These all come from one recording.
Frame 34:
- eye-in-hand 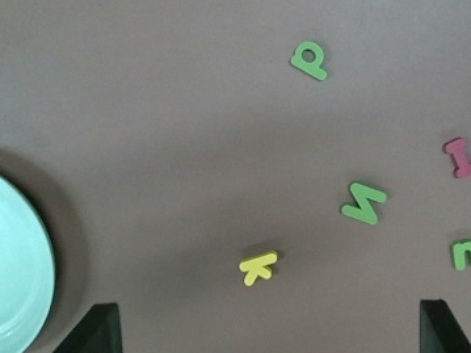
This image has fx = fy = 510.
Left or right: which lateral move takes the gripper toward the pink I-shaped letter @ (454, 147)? Right.
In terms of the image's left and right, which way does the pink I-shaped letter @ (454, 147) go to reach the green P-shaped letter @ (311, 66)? Left.
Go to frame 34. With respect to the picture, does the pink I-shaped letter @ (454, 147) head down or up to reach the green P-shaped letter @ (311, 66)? Up.
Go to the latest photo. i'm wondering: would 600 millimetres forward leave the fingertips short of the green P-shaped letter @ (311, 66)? No.
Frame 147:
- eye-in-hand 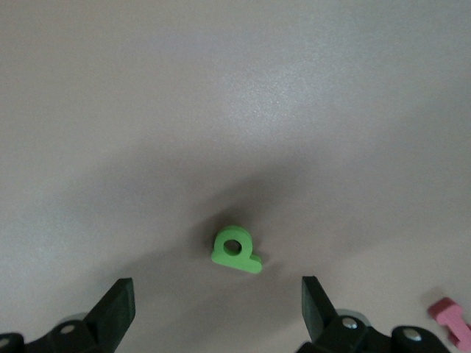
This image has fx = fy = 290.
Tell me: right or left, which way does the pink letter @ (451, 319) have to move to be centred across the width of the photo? Left.
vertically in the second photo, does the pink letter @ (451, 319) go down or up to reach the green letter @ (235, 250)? Up.
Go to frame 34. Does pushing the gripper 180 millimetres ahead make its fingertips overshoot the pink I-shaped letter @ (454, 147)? No.
